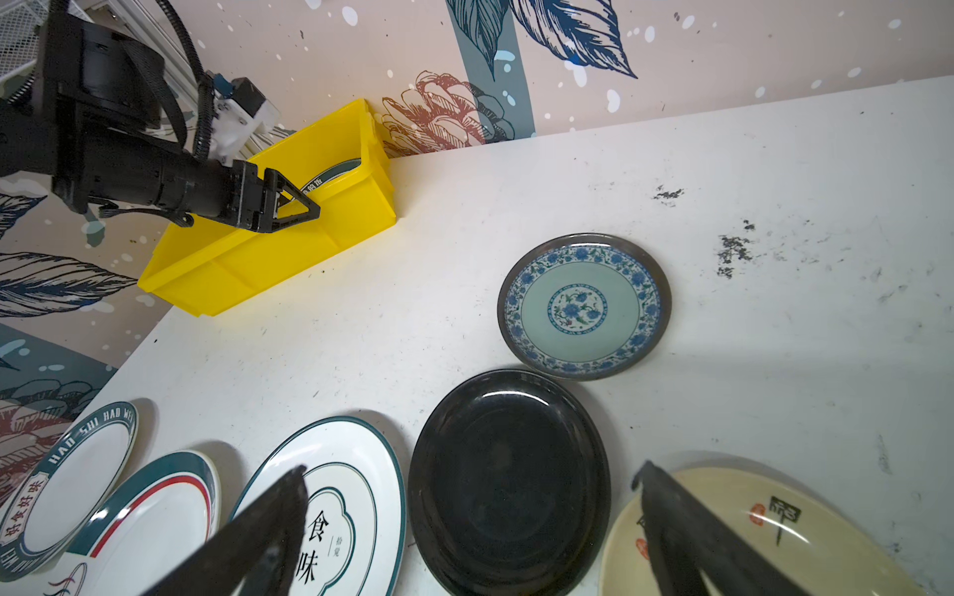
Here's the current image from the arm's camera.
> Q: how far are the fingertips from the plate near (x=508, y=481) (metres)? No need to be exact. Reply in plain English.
About 0.18 metres from the plate near (x=508, y=481).
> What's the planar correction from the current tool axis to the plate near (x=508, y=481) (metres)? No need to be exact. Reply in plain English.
You'd move 0.02 metres right and 0.15 metres down.
